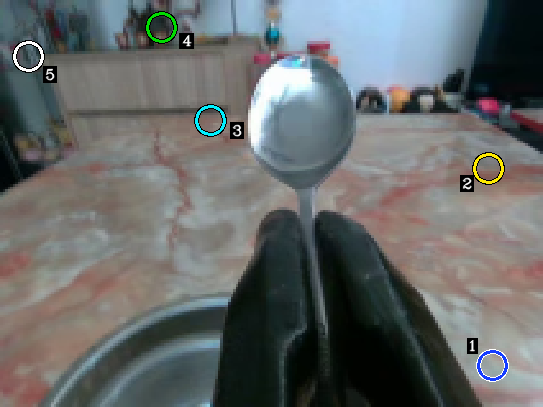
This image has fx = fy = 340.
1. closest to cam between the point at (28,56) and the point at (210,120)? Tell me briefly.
Closer: the point at (210,120)
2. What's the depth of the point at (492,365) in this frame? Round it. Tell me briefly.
Roughly 23 cm from the viewpoint.
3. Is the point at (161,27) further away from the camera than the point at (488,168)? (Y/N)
Y
